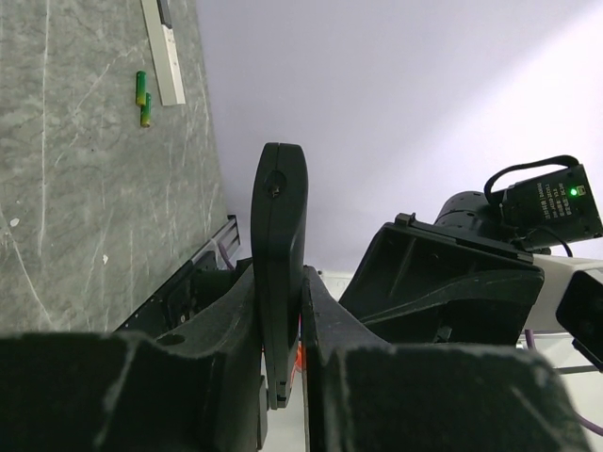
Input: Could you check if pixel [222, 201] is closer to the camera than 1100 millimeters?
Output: Yep.
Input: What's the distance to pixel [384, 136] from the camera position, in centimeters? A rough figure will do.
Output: Approximately 76 centimeters.
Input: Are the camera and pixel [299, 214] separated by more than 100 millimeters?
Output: Nope.
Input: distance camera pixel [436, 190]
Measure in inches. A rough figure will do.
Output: Approximately 31 inches.
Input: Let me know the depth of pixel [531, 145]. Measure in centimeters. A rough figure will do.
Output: Approximately 75 centimeters.
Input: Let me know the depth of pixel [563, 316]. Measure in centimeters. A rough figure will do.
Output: Approximately 24 centimeters.
